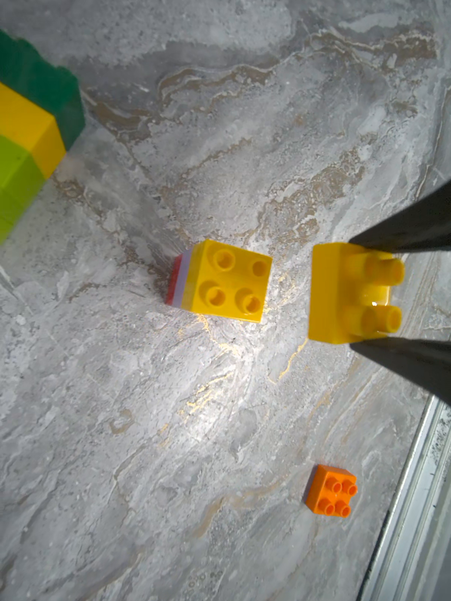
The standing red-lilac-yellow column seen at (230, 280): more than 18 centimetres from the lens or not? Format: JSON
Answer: {"estimate": false}
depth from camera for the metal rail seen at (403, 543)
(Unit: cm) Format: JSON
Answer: {"estimate_cm": 24.3}
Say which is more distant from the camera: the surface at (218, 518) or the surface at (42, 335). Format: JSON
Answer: {"estimate": "surface at (218, 518)"}
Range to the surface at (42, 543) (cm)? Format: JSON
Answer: {"estimate_cm": 13.8}
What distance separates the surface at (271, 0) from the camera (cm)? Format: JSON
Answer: {"estimate_cm": 17.9}
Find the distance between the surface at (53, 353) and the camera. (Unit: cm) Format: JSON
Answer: {"estimate_cm": 13.7}
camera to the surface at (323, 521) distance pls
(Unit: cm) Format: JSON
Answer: {"estimate_cm": 21.0}
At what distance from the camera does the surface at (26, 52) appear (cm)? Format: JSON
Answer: {"estimate_cm": 10.2}
